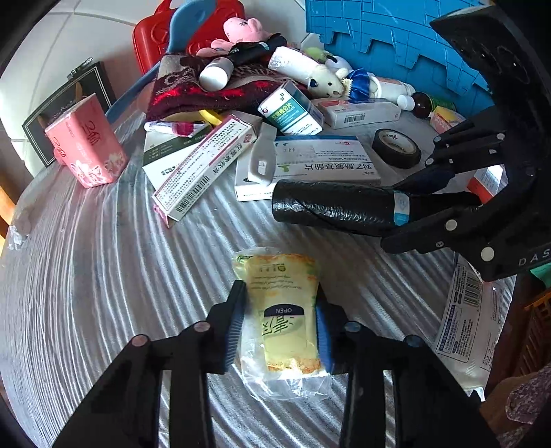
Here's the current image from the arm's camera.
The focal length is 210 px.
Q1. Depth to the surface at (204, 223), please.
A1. about 16 cm

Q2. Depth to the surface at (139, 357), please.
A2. about 6 cm

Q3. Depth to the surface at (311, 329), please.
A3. about 9 cm

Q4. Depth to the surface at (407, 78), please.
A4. about 30 cm

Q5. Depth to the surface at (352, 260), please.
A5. about 14 cm

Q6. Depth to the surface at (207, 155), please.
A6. about 15 cm

